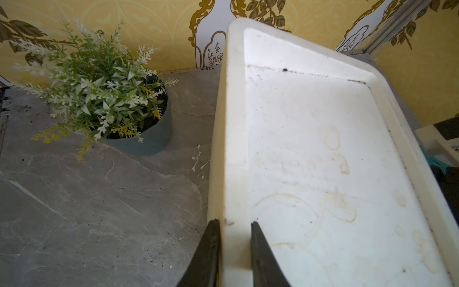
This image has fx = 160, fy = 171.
Left or right: where is the potted plant relative to the jaws?
Answer: left
